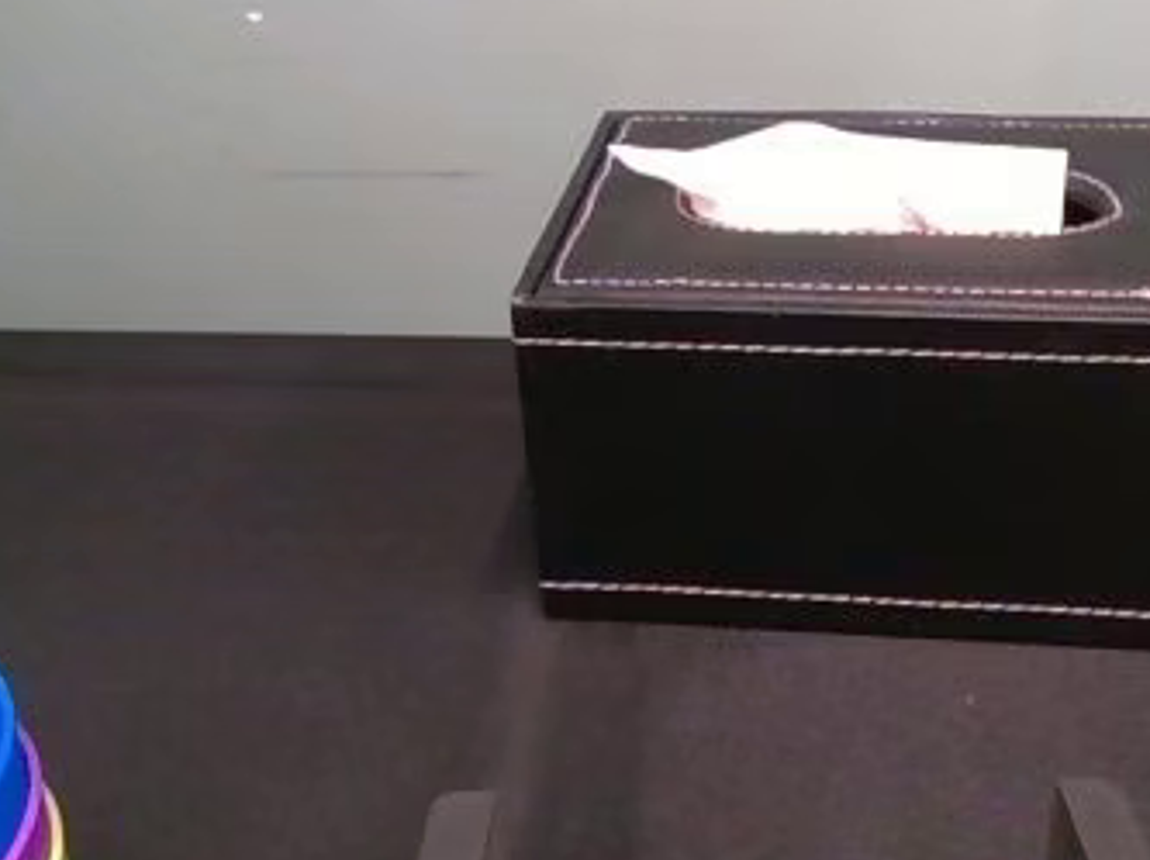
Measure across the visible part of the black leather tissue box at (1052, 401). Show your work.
Actual size ≈ 14.7 cm
Endpoints: (1040, 637), (1067, 120)
Size in the image = √((1067 - 1040)² + (637 - 120)²) = 518 px
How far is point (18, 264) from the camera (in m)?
0.81
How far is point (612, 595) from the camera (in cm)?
35.7
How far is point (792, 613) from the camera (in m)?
0.35
